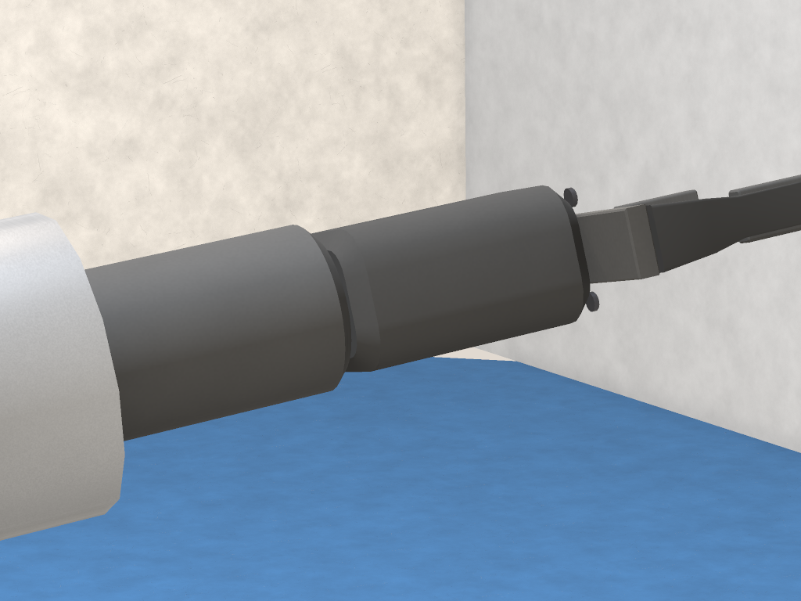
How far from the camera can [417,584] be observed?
369.8cm

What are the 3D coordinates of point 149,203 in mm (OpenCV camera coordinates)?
(-442, -172, 4854)

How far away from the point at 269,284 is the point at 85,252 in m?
4.19

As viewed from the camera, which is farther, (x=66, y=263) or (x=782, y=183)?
(x=782, y=183)

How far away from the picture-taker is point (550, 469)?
14.093 ft

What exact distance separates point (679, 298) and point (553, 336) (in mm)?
404

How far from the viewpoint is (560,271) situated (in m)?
0.67

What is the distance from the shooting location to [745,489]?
13.668ft

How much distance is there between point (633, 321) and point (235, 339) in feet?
13.54

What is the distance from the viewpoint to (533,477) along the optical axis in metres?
4.25

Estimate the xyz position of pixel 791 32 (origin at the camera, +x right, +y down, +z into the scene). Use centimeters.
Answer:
(61.0, -41.8, 429.5)

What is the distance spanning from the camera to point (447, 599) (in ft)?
11.90

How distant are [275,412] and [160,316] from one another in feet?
13.35

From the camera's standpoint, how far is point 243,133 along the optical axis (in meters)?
4.93

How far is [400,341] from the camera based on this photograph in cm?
65.9

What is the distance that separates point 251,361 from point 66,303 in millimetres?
52

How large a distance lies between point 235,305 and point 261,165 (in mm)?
4322

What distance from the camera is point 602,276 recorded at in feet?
2.21

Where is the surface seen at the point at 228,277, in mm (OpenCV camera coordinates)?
(-40, -5, 649)
